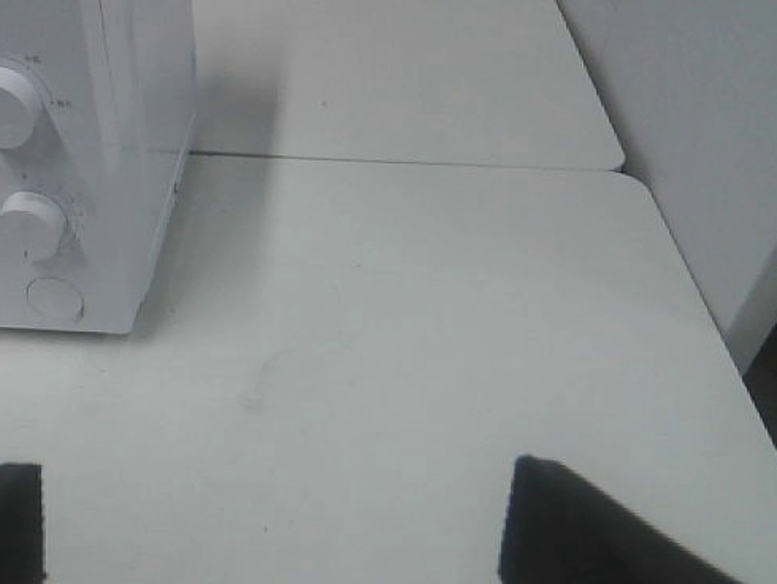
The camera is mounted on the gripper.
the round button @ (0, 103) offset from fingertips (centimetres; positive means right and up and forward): -12.8, +2.8, +30.3
